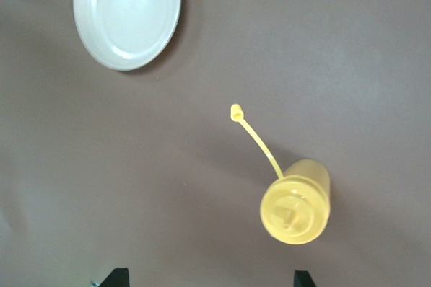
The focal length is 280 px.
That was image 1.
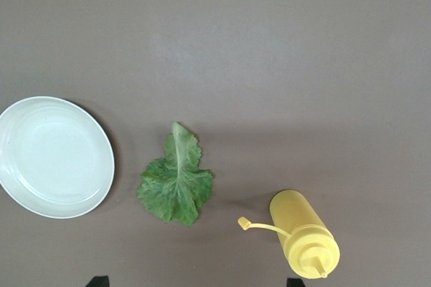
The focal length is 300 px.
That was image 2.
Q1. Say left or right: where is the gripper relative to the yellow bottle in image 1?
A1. left

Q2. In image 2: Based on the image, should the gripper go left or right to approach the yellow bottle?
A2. right

